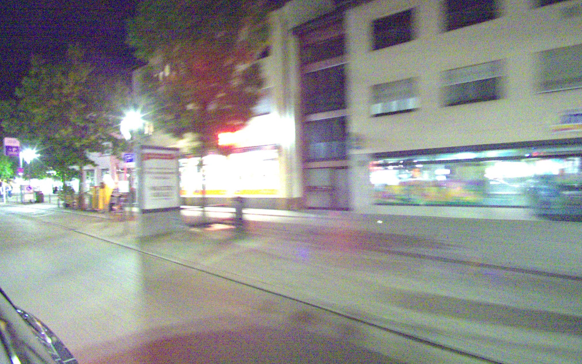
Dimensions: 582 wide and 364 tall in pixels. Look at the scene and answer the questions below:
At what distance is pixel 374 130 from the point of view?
43.1 feet

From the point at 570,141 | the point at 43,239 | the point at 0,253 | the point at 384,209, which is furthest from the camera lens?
the point at 384,209

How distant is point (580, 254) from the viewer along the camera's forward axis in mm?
6056

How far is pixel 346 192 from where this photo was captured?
14.8 metres

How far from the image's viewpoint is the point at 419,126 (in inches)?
478

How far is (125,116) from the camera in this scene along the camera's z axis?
20.5 meters

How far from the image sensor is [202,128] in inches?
359

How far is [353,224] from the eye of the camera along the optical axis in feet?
34.9

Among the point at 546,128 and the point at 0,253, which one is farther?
the point at 546,128

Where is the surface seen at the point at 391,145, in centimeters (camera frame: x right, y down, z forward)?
(419, -146, 1274)

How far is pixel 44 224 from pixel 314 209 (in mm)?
12269

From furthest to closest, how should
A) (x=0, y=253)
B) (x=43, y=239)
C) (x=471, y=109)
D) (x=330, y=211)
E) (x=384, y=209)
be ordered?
(x=330, y=211), (x=384, y=209), (x=471, y=109), (x=43, y=239), (x=0, y=253)

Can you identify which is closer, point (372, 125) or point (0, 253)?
point (0, 253)

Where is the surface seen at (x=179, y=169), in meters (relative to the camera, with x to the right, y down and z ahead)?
(-3.53, -0.39, 9.57)

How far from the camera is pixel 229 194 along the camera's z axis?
708 inches

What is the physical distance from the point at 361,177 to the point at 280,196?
14.5 ft

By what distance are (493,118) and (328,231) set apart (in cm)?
709

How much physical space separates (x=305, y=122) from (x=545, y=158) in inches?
392

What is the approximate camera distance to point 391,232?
902cm

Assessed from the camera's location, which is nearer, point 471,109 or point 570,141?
point 570,141

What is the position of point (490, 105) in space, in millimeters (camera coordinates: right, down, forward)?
(7033, -2618, 10868)

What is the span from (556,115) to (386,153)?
5483mm

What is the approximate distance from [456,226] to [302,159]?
8207mm
